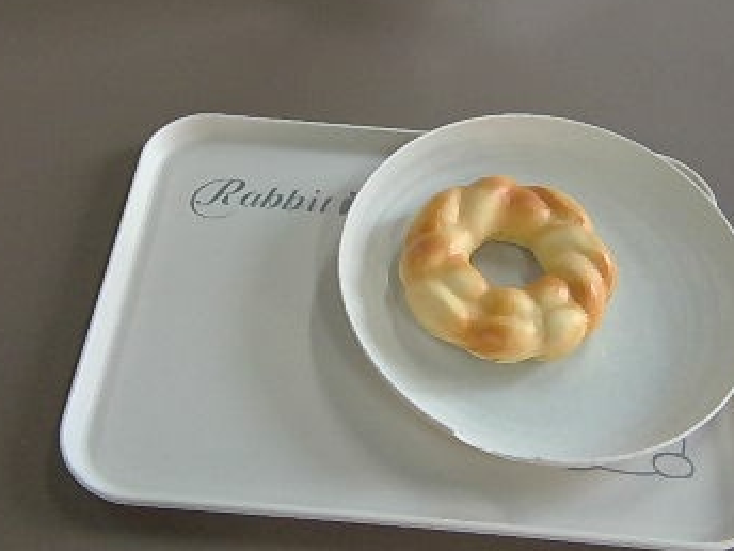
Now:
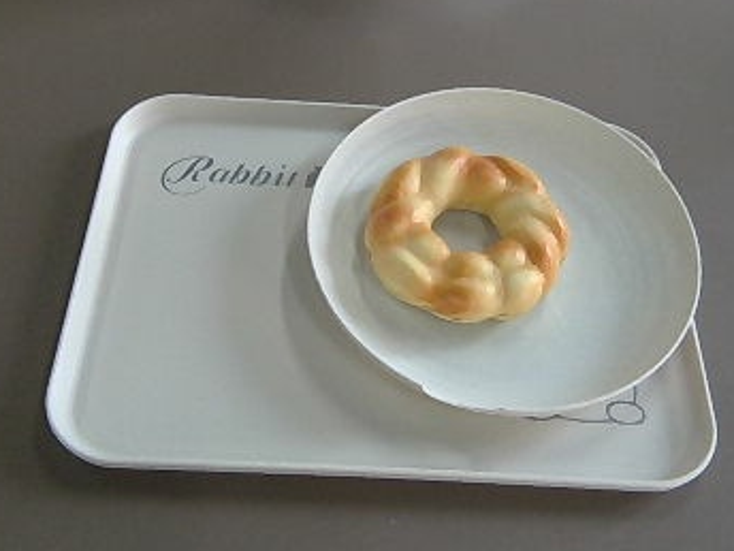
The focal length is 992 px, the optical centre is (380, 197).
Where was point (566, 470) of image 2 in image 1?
[607, 527]
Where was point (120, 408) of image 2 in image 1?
[137, 442]
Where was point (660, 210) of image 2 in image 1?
[714, 248]
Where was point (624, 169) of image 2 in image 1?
[676, 204]
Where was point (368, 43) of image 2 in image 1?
[410, 64]
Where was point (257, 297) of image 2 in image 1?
[284, 328]
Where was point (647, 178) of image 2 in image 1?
[701, 213]
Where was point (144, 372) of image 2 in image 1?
[163, 404]
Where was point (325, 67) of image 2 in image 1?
[365, 88]
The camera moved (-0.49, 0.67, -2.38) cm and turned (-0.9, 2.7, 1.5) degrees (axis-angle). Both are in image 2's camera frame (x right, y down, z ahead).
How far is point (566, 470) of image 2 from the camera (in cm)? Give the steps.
In image 1: (607, 527)
Lens distortion: small
With the camera's turn undone = (607, 527) rotated by (0.9, -2.7, -1.5) degrees = (565, 501)
Disparity in y = 501 − 470 = 31 px
Pixels from centre = 501 − 197 = 304 px
Depth = (focal length × move down − pixels from centre × move ahead) ÷ disparity = (992 × 0.67 − 304 × (-2.38)) ÷ 31 = (664.64 − (-723.52)) ÷ 31 = 1388.16 ÷ 31 = 44.8 cm
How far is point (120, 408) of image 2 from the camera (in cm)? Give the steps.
In image 1: (137, 442)
Lens distortion: small
With the camera's turn undone = (137, 442) rotated by (0.9, -2.7, -1.5) degrees = (94, 435)
Disparity in y = 435 − 408 = 27 px
Pixels from centre = 435 − 197 = 238 px
Depth = (focal length × move down − pixels from centre × move ahead) ÷ disparity = (992 × 0.67 − 238 × (-2.38)) ÷ 27 = (664.64 − (-566.44)) ÷ 27 = 1231.08 ÷ 27 = 45.6 cm
